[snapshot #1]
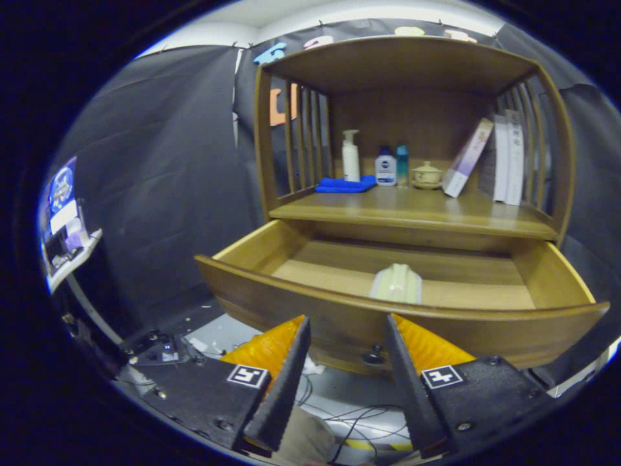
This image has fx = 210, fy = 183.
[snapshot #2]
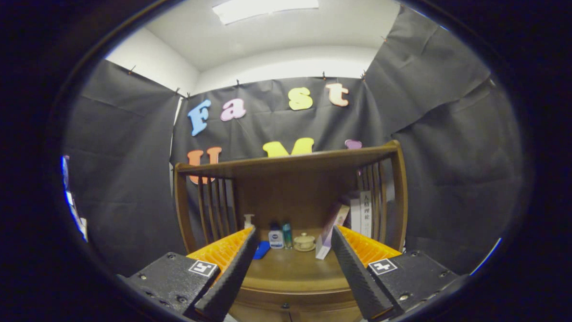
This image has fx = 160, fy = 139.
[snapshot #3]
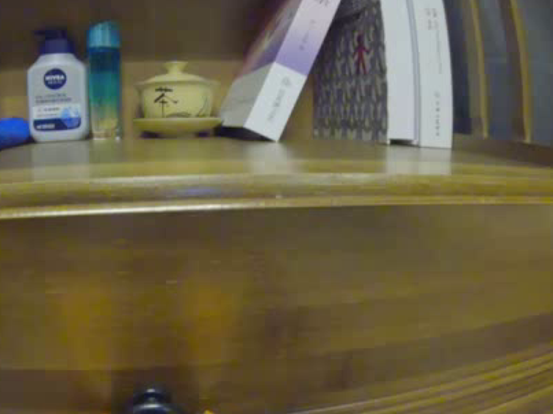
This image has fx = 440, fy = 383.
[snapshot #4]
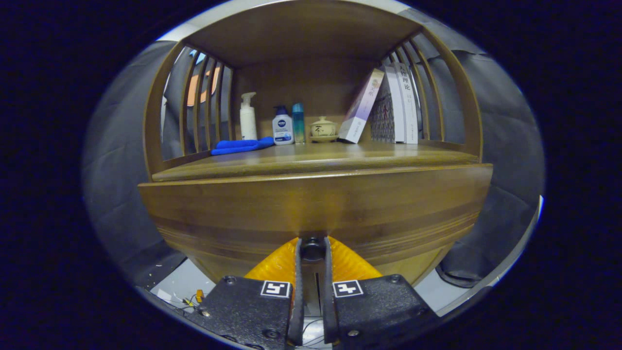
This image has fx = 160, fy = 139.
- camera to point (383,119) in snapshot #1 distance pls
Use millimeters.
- Around 516 mm.
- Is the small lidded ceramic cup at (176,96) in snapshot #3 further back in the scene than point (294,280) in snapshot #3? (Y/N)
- Y.
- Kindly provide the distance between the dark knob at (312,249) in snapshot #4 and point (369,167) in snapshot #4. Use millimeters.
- Around 103 mm.
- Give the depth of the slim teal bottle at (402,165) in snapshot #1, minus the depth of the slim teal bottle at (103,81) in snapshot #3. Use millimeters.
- 125 mm.
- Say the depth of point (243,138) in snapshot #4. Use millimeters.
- Around 400 mm.
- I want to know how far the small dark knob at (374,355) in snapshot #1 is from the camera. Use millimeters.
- Around 152 mm.
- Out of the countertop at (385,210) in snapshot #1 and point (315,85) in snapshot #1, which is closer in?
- The countertop at (385,210) in snapshot #1.
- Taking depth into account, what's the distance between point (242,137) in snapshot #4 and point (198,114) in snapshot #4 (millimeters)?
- Around 163 mm.
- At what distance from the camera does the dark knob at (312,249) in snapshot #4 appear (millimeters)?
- Around 131 mm.
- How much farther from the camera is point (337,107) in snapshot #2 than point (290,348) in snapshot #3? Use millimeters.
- 936 mm.
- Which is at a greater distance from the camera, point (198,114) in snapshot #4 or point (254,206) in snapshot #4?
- Point (198,114) in snapshot #4.
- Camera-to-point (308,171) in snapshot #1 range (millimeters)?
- Around 551 mm.
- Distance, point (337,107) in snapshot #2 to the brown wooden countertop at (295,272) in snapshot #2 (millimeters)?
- Around 1189 mm.
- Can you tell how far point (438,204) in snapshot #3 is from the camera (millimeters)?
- Around 149 mm.
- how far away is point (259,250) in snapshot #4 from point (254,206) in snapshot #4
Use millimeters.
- Around 68 mm.
